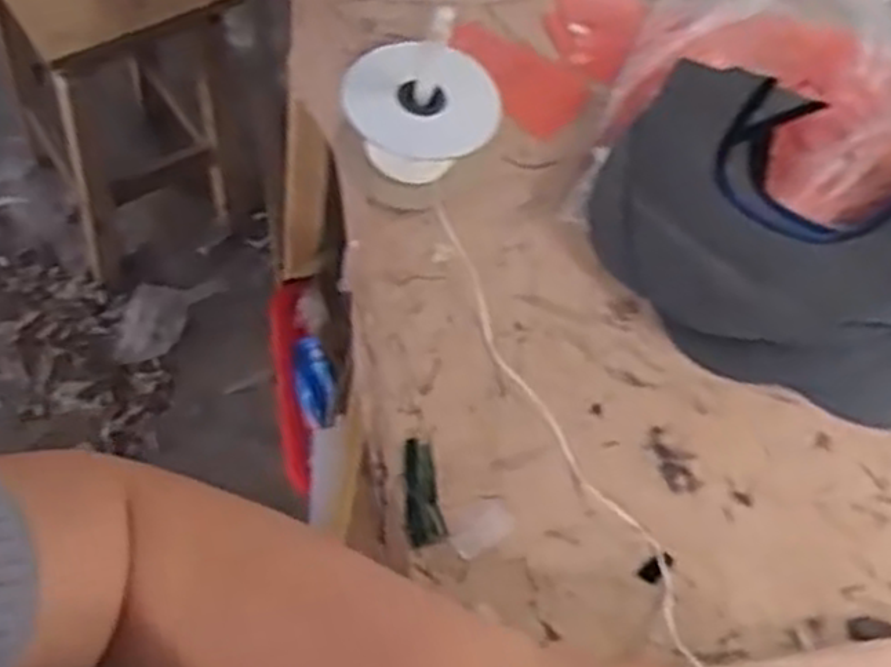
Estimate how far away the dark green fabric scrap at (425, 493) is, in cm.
49.9
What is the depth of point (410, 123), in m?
0.58
